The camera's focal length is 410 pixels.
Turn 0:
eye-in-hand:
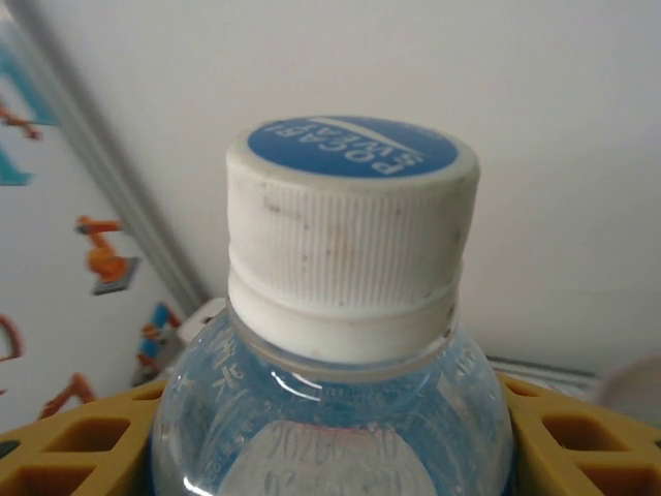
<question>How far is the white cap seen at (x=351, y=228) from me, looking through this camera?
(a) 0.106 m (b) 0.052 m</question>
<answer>(b)</answer>
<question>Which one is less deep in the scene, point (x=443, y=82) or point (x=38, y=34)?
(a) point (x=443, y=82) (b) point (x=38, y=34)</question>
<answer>(a)</answer>
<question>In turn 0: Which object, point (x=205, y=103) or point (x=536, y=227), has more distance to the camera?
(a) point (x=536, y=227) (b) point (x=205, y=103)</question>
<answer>(b)</answer>
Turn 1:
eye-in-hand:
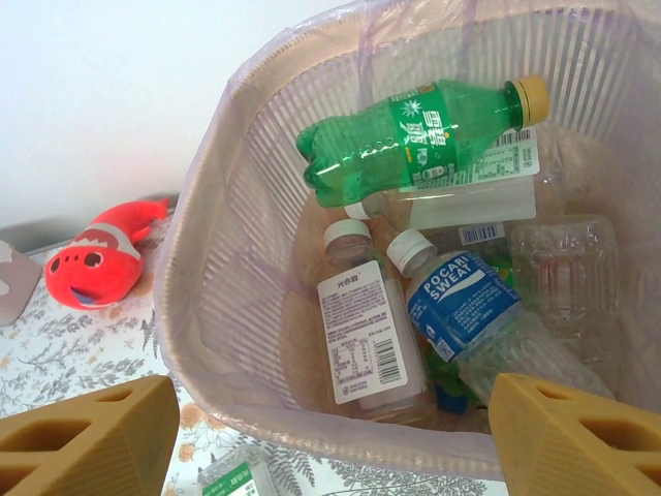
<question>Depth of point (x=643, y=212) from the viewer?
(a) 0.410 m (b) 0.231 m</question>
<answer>(b)</answer>
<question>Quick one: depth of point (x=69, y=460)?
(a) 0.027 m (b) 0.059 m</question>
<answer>(b)</answer>
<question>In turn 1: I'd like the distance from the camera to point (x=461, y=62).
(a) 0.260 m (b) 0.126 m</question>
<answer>(a)</answer>
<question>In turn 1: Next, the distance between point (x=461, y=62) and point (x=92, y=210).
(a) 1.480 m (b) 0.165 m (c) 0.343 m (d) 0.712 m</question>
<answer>(d)</answer>
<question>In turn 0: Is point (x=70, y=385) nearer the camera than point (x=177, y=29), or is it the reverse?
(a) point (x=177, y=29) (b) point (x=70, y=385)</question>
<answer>(a)</answer>
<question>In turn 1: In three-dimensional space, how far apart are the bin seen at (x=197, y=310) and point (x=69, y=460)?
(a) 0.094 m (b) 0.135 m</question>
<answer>(b)</answer>
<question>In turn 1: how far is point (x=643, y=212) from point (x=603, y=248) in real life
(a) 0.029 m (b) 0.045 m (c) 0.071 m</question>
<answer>(a)</answer>
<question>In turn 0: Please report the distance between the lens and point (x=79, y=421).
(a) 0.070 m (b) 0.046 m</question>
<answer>(a)</answer>
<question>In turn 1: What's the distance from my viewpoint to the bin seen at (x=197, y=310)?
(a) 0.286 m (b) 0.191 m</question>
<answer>(b)</answer>
